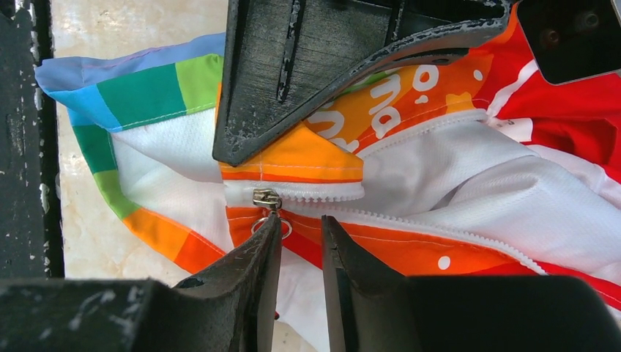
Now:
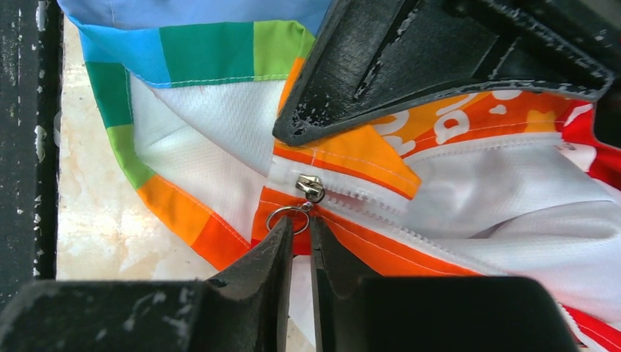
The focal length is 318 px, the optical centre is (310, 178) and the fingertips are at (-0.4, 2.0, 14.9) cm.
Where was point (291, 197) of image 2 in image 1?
[254, 209]
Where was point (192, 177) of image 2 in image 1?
[171, 204]
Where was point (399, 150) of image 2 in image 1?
[345, 150]
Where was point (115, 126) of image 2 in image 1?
[100, 172]
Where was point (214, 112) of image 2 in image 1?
[164, 146]
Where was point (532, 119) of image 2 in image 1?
[450, 102]
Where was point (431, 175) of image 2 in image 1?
[381, 167]
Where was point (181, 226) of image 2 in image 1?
[164, 245]
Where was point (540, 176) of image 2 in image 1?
[468, 146]
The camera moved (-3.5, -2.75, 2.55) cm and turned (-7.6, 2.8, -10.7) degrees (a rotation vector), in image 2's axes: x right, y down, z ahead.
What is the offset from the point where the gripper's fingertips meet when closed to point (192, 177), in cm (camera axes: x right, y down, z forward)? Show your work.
Match in image 1: (171, 204)
Lens distortion: small
Corrected for the turn = (171, 204) rotated by (7.6, -2.8, 10.7) degrees = (153, 134)
Disparity in y = 134 - 177 = -43 px
Pixels from centre = 134 - 178 = -44 px
Depth = (focal length * move down - pixels from centre * move ahead) / disparity = (318 * (-2.75) - (-44) * 2.55) / (-43) = (-874.5 - (-112.2)) / (-43) = -762.3 / (-43) = 17.7 cm
Right of the camera = (x - centre x) * depth / focal length = (192 - 310) * 17.7 / 318 = -6.6 cm
Down from the camera = (y - centre y) * depth / focal length = (177 - 178) * 17.7 / 318 = -0.1 cm
Offset = (right, down, depth) - fingertips = (-6.6, -0.1, 17.7) - (-0.4, 2.0, 14.9) = (-6.2, -2.1, 2.8) cm
Is that point where the fingertips would close? no
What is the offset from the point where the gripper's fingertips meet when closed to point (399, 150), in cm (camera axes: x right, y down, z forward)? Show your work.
Match in image 1: (345, 150)
Lens distortion: small
Corrected for the turn = (345, 150) rotated by (7.6, -2.8, 10.7) degrees = (339, 113)
Disparity in x = 339 - 399 = -60 px
Pixels from centre = 339 - 310 = 29 px
Depth = (focal length * move right - pixels from centre * move ahead) / disparity = (318 * (-3.5) - 29 * 2.55) / (-60) = (-1113 - 73.95) / (-60) = -1186.95 / (-60) = 19.8 cm
Right of the camera = (x - centre x) * depth / focal length = (399 - 310) * 19.8 / 318 = 5.5 cm
Down from the camera = (y - centre y) * depth / focal length = (150 - 178) * 19.8 / 318 = -1.7 cm
Offset = (right, down, depth) - fingertips = (5.5, -1.7, 19.8) - (-0.4, 2.0, 14.9) = (5.9, -3.7, 4.9) cm
Is that point where the fingertips would close? no
